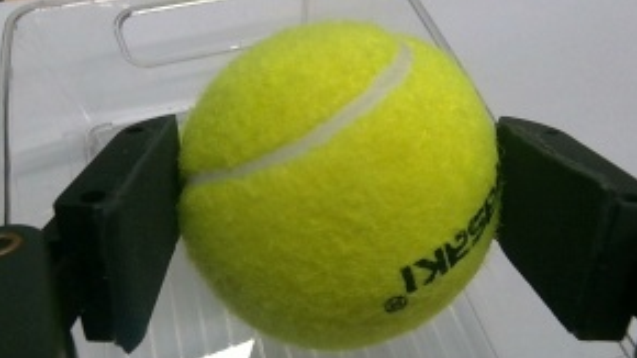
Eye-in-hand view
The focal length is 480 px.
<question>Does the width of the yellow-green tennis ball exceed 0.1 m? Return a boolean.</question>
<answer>false</answer>
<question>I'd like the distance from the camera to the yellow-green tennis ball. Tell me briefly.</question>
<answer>Somewhere near 0.068 m.</answer>
